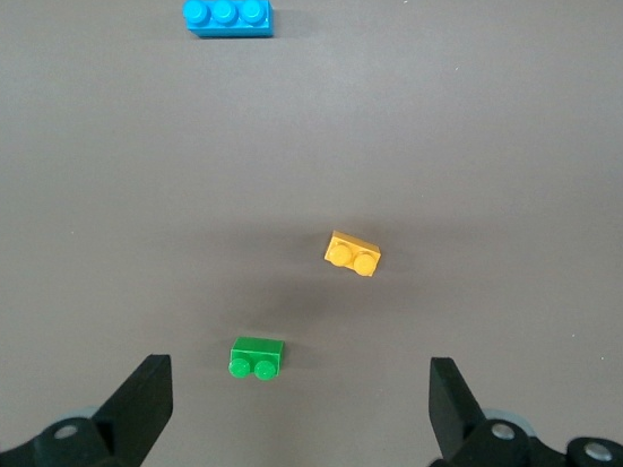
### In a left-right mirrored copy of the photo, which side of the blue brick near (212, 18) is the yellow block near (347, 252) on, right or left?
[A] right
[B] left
B

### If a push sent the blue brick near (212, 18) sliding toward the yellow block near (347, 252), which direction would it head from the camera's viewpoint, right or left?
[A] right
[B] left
A

